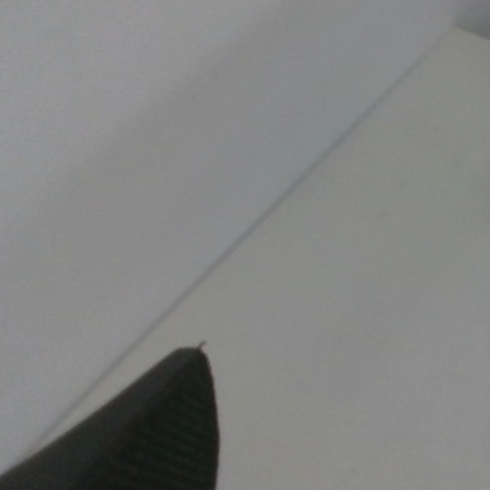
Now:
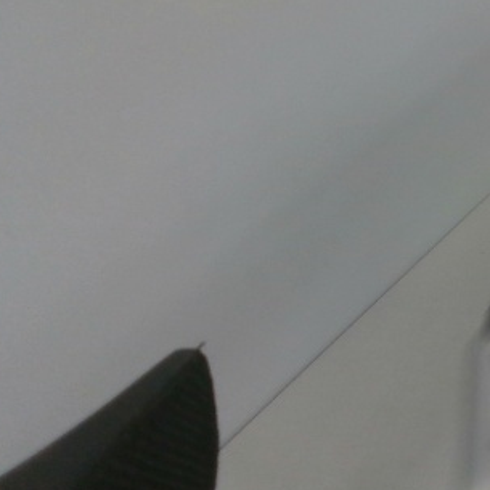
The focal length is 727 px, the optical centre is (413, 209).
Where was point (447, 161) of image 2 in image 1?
[366, 31]
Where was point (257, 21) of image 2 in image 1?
out of view
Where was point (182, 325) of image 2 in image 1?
[87, 209]
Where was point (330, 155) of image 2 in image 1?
[235, 23]
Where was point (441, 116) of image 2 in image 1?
out of view
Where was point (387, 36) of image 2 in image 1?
out of view
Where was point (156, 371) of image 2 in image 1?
on the gripper
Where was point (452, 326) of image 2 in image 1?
[378, 202]
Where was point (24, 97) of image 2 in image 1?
out of view
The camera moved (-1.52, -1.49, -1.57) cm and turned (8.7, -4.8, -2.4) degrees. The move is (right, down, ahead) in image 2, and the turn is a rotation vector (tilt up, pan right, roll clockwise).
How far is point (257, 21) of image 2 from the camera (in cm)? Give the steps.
Match in image 1: out of view, so can't triangulate
Depth: about 47.7 cm
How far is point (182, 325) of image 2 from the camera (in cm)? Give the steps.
Match in image 1: (87, 209)
Lens distortion: small
With the camera's turn undone = (87, 209) rotated by (-8.7, 4.8, 2.4) degrees = (153, 306)
Disparity in x = 153 - 182 = -29 px
Pixels from centre = 153 - 413 = -260 px
Depth = (focal length * move right - pixels from centre * move ahead) / disparity = (727 * (-1.52) - (-260) * (-1.57)) / (-29) = (-1105.04 - 408.2) / (-29) = -1513.24 / (-29) = 52.2 cm
